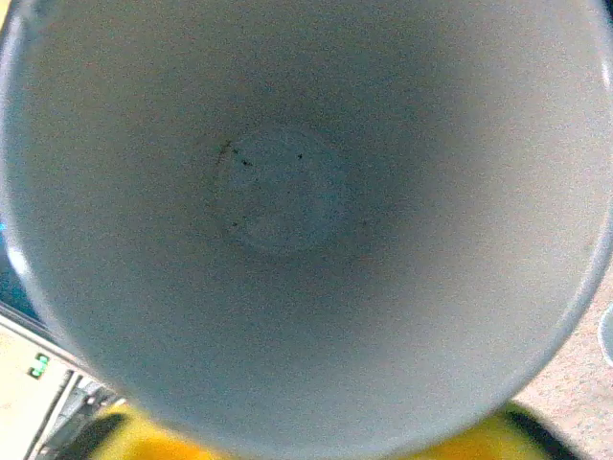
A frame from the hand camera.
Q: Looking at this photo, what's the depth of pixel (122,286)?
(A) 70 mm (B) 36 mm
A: A
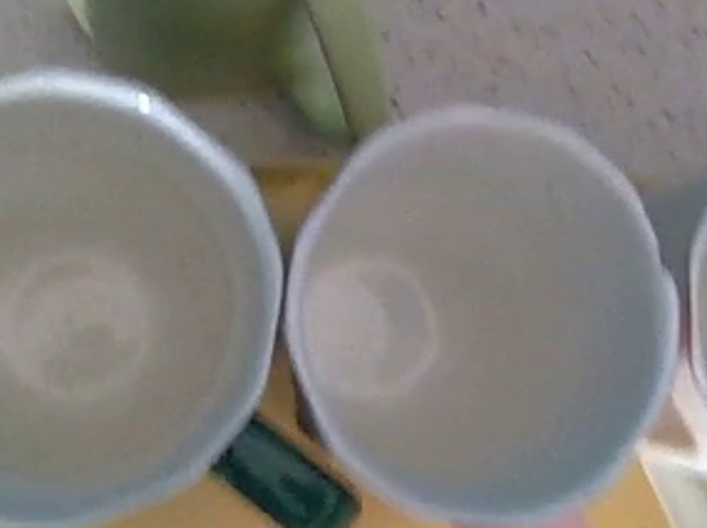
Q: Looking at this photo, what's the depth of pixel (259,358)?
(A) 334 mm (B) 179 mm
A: B
